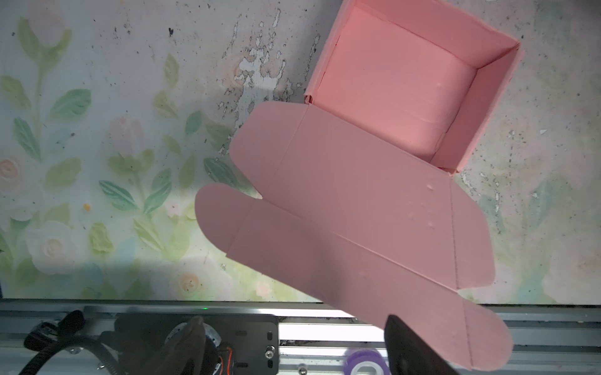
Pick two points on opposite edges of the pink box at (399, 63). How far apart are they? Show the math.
Real size ≈ 15.4 cm
Opposite edges: (331, 30), (492, 110)
Size in the image = sqrt((492 - 331)^2 + (110 - 30)^2) = 180 px
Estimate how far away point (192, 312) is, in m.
0.262
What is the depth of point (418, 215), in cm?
15.9
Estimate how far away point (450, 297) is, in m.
0.136
